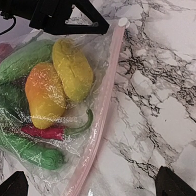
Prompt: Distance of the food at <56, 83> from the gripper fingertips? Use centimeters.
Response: Around 16.7 cm, I'd say.

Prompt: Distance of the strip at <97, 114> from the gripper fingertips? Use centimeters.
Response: Around 12.5 cm, I'd say.

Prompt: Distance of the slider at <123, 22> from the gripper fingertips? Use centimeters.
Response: Around 22.1 cm, I'd say.

